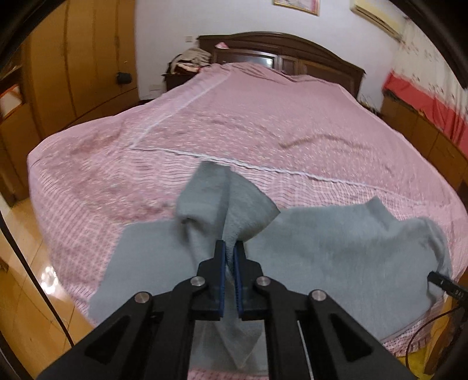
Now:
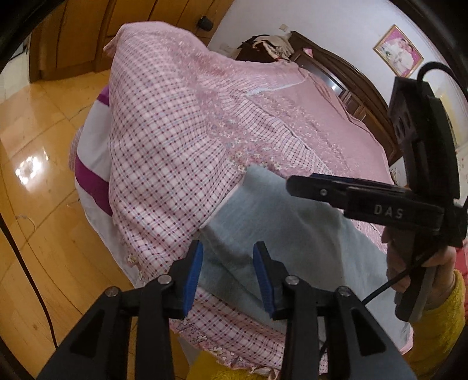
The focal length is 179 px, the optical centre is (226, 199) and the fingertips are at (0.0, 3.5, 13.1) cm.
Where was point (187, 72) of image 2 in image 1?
[69, 173]
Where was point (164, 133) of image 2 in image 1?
[58, 235]
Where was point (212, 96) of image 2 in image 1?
[92, 176]
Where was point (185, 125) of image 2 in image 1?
[70, 220]
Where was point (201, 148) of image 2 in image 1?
[87, 228]
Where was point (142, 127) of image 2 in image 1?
[48, 238]
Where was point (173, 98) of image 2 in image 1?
[56, 207]
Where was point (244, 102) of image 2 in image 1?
[125, 157]
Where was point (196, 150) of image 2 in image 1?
[84, 232]
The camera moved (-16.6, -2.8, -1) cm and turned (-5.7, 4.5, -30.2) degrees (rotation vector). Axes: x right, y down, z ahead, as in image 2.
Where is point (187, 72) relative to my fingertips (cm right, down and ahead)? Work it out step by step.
Same point in image 1: (69, 173)
Lens distortion: too large to triangulate
Depth ≈ 18.6 cm
Right of the camera ≈ -5.1 cm
Down from the camera ≈ -16.5 cm
From the fingertips = (right, down, depth) - fingertips = (-5.1, -16.5, 18.6) - (0.0, 3.5, 13.1) = (-5.1, -20.0, 5.5) cm
Between the fingers? no
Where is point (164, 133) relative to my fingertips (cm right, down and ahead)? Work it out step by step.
Same point in image 1: (58, 235)
Lens distortion: too large to triangulate
Depth ≈ 14.3 cm
Right of the camera ≈ -5.5 cm
Down from the camera ≈ -5.9 cm
From the fingertips = (right, down, depth) - fingertips = (-5.5, -5.9, 14.3) - (0.0, 3.5, 13.1) = (-5.5, -9.4, 1.2) cm
Between the fingers? no
